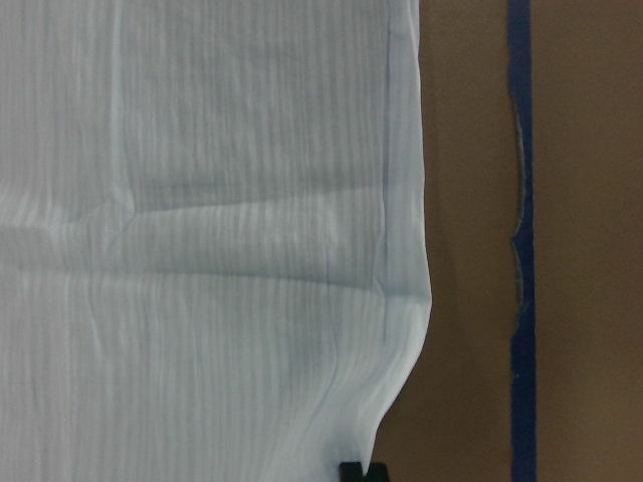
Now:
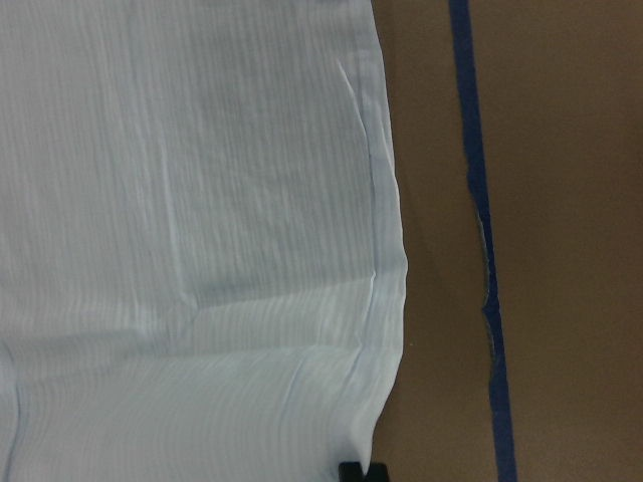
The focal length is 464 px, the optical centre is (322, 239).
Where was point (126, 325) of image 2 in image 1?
[30, 226]
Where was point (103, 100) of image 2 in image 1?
out of view
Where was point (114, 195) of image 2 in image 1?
[41, 49]
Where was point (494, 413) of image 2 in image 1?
[515, 376]
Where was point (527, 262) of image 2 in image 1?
[573, 184]
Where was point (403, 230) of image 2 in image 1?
[421, 130]
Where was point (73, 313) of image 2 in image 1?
out of view
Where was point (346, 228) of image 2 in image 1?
[348, 121]
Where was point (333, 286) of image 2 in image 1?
[322, 194]
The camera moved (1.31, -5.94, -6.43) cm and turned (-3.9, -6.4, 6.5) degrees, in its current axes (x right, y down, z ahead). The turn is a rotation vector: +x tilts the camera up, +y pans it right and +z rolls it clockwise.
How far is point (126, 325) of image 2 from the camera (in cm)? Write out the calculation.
Match in image 1: (30, 226)
Lens distortion: small
With the camera's turn undone = (30, 226) rotated by (3.9, 6.4, -6.5) degrees = (96, 225)
Parallax in y = 225 − 325 = -100 px
Pixels from centre = 225 − 239 = -14 px
Depth = (focal length × move down − pixels from centre × move ahead) / parallax = (464 × (-5.94) − (-14) × (-6.43)) / (-100) = (-2756.16 − 90.02) / (-100) = -2846.18 / (-100) = 28.5 cm
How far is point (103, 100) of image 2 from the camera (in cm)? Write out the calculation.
Match in image 1: out of view, so can't triangulate
Depth by eye ≈ 27.9 cm
